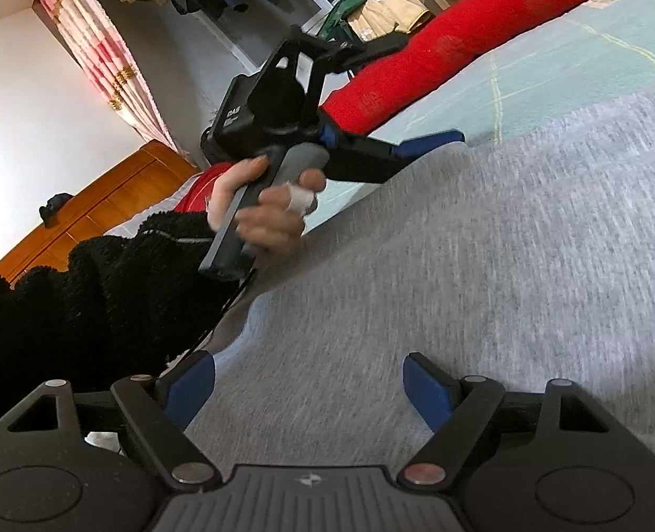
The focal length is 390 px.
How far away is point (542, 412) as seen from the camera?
2.81 inches

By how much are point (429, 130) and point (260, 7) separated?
8.208ft

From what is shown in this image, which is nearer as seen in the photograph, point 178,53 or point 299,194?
point 299,194

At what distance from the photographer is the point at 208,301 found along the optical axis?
362mm

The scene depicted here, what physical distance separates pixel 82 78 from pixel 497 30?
6.595 ft

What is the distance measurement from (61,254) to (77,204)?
25.3cm

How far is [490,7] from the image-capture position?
561 mm

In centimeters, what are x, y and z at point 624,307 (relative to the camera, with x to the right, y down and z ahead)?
(9.9, 1.4, 10.2)

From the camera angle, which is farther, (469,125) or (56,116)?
(56,116)

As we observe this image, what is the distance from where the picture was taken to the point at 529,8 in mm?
521

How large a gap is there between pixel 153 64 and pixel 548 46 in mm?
2324

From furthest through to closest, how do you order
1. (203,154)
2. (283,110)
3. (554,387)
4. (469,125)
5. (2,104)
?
(203,154)
(2,104)
(469,125)
(283,110)
(554,387)

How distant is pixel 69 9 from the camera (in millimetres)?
1428

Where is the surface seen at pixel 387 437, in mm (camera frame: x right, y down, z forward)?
(22, 61, 130)

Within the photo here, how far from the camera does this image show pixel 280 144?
32.7 cm

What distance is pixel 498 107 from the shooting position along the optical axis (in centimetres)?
35.5

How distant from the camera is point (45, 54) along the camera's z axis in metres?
1.483

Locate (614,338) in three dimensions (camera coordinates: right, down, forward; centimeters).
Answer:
(9.1, 2.3, 9.9)

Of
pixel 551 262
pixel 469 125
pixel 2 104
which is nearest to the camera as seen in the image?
pixel 551 262

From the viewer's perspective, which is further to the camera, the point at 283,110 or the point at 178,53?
the point at 178,53

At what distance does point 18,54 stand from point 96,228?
1.200 metres

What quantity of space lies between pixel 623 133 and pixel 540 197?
0.063 m

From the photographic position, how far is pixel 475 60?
24.84 inches
